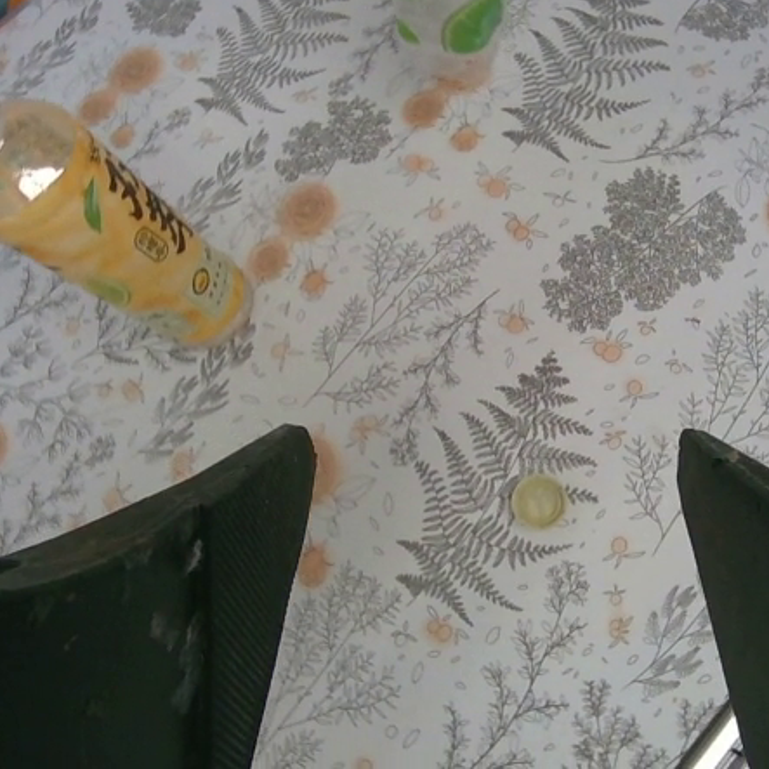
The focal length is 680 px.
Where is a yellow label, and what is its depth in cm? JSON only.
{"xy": [101, 230], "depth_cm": 30.2}
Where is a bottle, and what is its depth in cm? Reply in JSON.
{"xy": [28, 177], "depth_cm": 26.9}
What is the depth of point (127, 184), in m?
0.31
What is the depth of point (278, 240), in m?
0.45
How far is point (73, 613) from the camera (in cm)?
6.8
